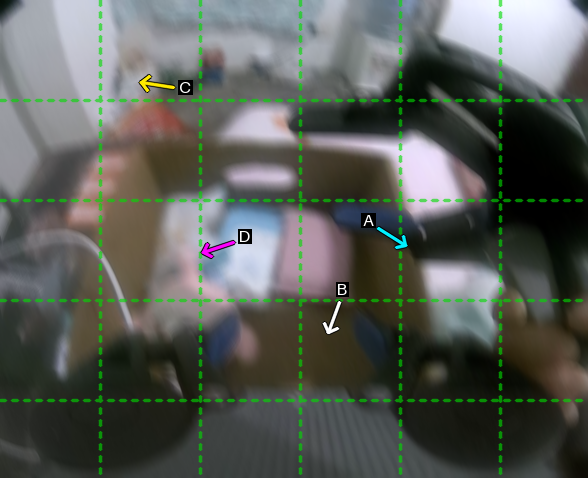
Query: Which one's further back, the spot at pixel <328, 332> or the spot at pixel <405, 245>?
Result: The spot at pixel <328, 332>
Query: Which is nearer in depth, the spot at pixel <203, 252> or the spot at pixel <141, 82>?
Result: The spot at pixel <203, 252>
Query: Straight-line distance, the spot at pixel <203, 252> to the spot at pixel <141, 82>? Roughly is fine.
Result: Roughly 55 inches
